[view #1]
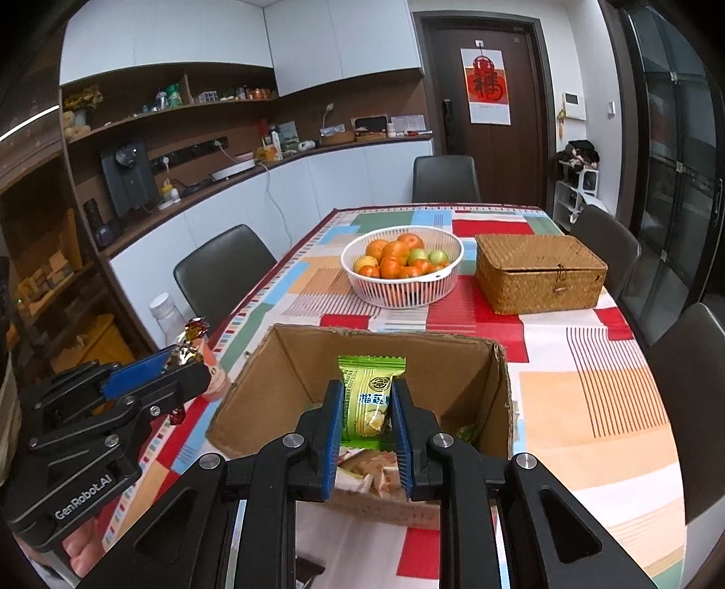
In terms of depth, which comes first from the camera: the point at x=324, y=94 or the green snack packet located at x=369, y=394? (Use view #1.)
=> green snack packet located at x=369, y=394
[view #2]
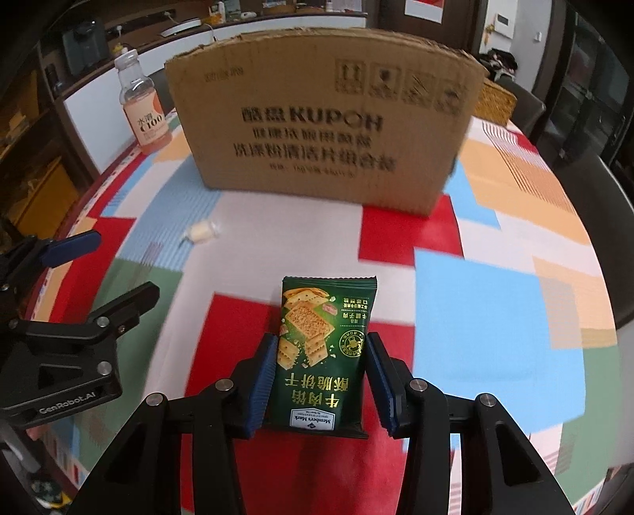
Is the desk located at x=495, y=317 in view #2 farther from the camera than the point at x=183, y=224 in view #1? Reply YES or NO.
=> NO.
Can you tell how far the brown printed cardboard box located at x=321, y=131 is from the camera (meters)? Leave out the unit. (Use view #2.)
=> 0.158
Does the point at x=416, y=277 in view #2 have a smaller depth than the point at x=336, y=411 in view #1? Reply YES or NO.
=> NO.
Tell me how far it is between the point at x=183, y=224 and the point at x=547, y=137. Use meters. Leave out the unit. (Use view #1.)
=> 2.447
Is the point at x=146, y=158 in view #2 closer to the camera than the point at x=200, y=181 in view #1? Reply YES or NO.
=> YES.
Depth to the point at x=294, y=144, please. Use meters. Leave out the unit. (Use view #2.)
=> 0.173
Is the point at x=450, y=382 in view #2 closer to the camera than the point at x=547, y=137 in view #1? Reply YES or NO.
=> YES.
